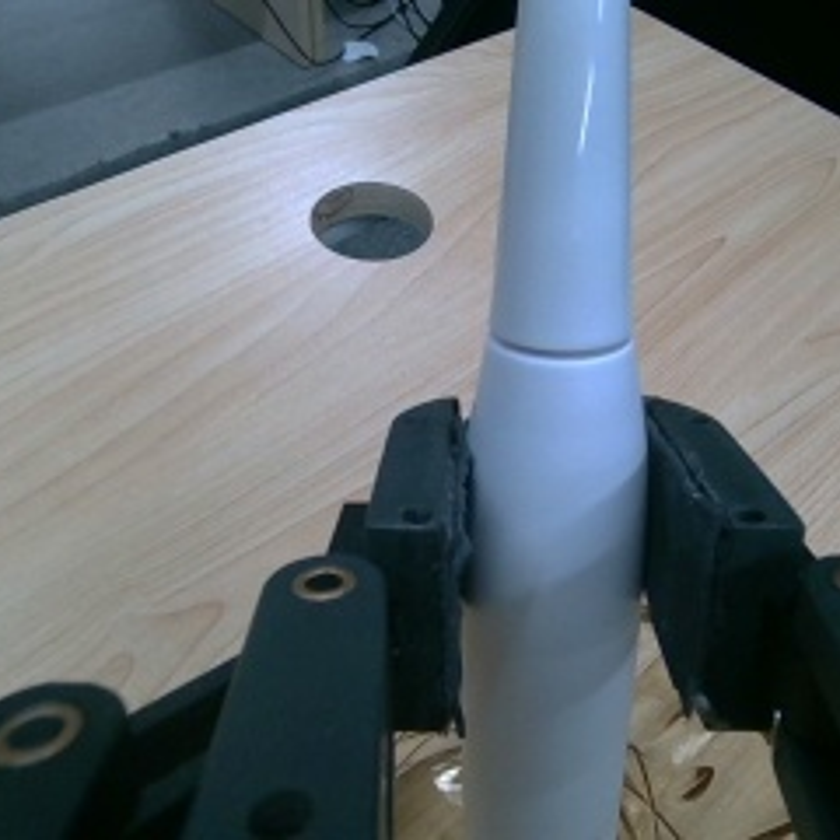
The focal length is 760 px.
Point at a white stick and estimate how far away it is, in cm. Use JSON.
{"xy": [558, 411], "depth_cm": 8.8}
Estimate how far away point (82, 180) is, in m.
1.219
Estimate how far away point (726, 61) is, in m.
0.418
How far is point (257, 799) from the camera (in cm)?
4.8
